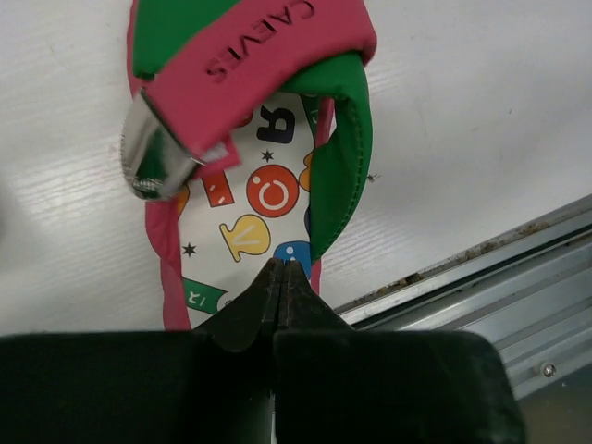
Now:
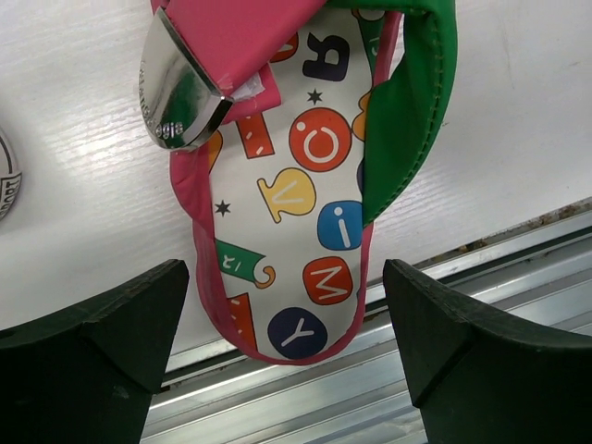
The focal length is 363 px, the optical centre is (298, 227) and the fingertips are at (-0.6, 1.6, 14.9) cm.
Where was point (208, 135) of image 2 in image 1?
[181, 189]
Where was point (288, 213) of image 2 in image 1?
[246, 253]
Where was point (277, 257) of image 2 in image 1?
[238, 292]
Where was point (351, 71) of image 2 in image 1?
[296, 136]
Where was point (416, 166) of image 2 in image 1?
[350, 210]
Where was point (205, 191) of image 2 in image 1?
[174, 235]
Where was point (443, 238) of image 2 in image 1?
[383, 273]
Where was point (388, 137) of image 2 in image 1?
[328, 188]
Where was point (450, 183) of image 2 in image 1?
[386, 226]
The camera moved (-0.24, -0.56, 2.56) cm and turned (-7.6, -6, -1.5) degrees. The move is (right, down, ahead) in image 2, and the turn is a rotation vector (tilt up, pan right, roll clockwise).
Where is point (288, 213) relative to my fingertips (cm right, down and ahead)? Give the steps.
Same point in image 1: (246, 253)
Lens distortion: small
Corrected for the turn = (246, 253) rotated by (7.6, 6, 1.5) degrees = (284, 204)
Parallax in y = 204 - 213 = -9 px, too small to triangulate
Estimated depth ≈ 15.1 cm
Right of the camera = (x - centre x) · depth / focal length = (288 - 298) · 15.1 / 363 = -0.4 cm
Down from the camera = (y - centre y) · depth / focal length = (213 - 227) · 15.1 / 363 = -0.6 cm
Offset = (right, down, depth) - fingertips = (-0.4, -0.6, 15.1) - (-0.6, 1.6, 14.9) = (0.2, -2.2, 0.2) cm
If I closed now, would that point be between the fingertips? no
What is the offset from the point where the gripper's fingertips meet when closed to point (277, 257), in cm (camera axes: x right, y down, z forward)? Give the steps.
Same point in image 1: (238, 292)
Lens distortion: small
Corrected for the turn = (238, 292) rotated by (7.6, 6, 1.5) degrees = (276, 242)
Parallax in y = 242 - 257 = -15 px
Pixels from centre = 242 - 227 = 15 px
Depth = (focal length · move down - pixels from centre · move ahead) / parallax = (363 · (-0.56) - 15 · 2.56) / (-15) = (-203.28 - 38.4) / (-15) = -241.68 / (-15) = 16.1 cm
Right of the camera = (x - centre x) · depth / focal length = (277 - 298) · 16.1 / 363 = -0.9 cm
Down from the camera = (y - centre y) · depth / focal length = (257 - 227) · 16.1 / 363 = 1.3 cm
Offset = (right, down, depth) - fingertips = (-0.9, 1.3, 16.1) - (-0.6, 1.6, 14.9) = (-0.3, -0.3, 1.2) cm
If I closed now, would that point be between the fingertips? maybe
